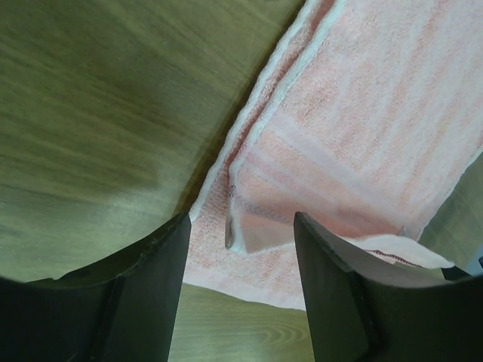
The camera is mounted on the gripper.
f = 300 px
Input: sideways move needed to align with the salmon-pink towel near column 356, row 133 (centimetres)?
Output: From here, 9 centimetres to the right.
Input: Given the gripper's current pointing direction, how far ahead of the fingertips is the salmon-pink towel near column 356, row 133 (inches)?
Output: 4 inches from the fingertips.
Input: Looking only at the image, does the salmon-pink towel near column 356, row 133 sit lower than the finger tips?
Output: No.
